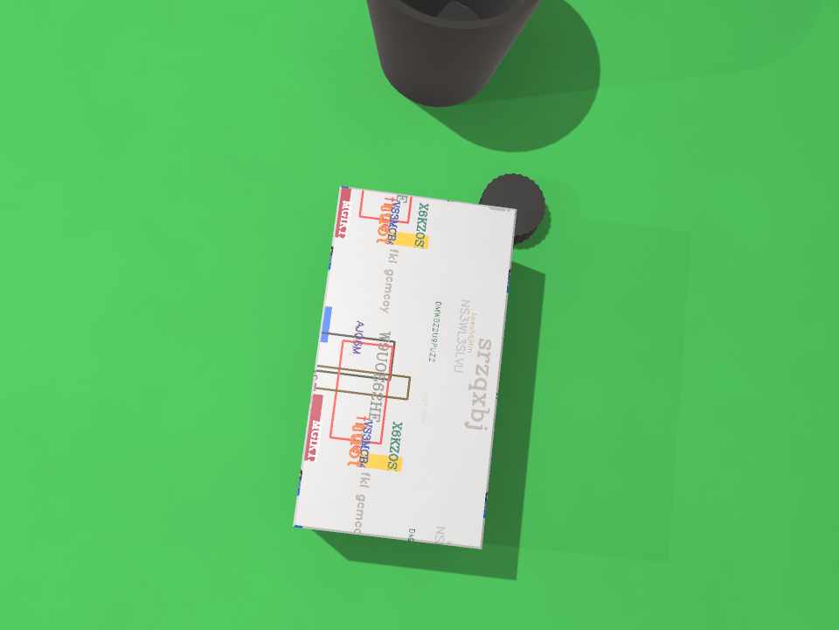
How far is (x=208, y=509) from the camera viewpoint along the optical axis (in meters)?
0.414

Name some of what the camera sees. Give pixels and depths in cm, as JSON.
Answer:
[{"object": "cap", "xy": [519, 199], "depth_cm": 43.0}]

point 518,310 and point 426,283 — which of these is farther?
point 518,310

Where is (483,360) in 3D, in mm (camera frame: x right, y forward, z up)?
(23, 362, -17)

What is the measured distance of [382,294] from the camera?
1.196ft

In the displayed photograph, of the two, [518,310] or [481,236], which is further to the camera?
[518,310]

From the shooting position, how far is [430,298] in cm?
36.5

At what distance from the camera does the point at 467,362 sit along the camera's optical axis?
362 millimetres

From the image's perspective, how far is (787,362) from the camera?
0.441 m

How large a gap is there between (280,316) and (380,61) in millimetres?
122

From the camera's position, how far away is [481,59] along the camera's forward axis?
0.393 m

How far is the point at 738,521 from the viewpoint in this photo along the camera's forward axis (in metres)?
0.427

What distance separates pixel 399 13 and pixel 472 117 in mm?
103

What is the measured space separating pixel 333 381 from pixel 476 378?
0.052 meters

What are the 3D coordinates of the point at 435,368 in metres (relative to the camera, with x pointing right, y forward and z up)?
(0.006, 0.361, -0.019)

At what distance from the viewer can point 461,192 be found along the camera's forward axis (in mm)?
446

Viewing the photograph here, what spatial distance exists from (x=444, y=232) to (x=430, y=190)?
79 millimetres

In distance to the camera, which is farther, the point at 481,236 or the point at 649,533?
the point at 649,533
